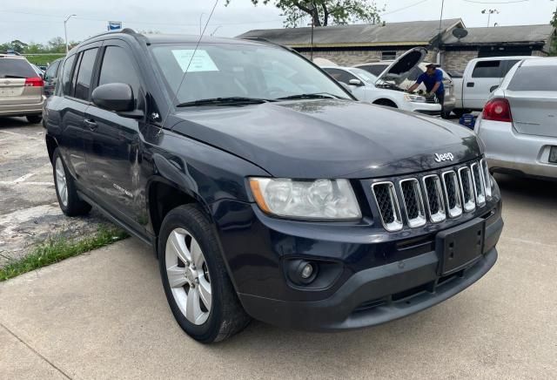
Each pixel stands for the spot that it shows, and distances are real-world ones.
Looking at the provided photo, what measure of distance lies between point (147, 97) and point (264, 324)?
5.16ft

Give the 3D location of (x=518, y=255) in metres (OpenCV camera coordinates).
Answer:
(1.93, 0.53, 3.79)

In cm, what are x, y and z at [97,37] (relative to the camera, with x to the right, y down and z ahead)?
(-152, -128, 395)

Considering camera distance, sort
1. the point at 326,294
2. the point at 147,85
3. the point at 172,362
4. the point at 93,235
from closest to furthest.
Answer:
the point at 326,294 → the point at 172,362 → the point at 147,85 → the point at 93,235

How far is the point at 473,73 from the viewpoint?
1364cm

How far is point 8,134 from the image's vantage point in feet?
34.9

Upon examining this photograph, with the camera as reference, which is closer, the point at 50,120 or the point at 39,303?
the point at 39,303

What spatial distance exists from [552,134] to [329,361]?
11.4 feet

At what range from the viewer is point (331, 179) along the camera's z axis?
2092 millimetres

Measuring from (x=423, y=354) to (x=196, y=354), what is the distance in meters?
1.23

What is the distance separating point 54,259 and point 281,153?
8.38 feet

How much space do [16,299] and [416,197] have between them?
8.89 ft

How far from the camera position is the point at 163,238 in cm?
274

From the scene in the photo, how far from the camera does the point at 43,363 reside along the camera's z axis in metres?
2.50

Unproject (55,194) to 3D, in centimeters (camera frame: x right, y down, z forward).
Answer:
(-272, 6, 574)

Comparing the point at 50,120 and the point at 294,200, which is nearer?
the point at 294,200

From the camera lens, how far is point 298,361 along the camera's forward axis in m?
2.51

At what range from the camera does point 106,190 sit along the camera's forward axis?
11.8ft

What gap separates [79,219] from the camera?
4.79m

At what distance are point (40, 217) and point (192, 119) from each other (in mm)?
3050

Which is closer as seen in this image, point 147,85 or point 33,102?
point 147,85

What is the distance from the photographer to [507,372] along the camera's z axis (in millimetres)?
2375

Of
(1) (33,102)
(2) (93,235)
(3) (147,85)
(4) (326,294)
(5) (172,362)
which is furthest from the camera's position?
(1) (33,102)
